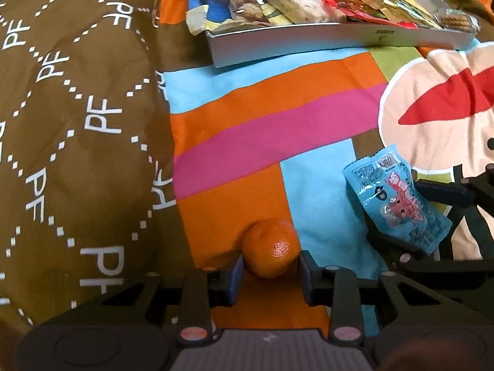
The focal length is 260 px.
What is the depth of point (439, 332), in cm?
5.1
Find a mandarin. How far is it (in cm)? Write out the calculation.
Location: (271, 248)
Edges: (261, 220), (279, 276)
Apparent span = √((279 − 261)² + (276 − 220)²) = 59 px
Physical span ≈ 3.4 cm
Depth = focal length × physical span / apparent span = 260 × 3.4 / 59 = 15.0 cm
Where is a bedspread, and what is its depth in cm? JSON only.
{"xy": [269, 133], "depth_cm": 18.6}
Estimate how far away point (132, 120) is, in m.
0.151
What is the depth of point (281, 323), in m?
0.145
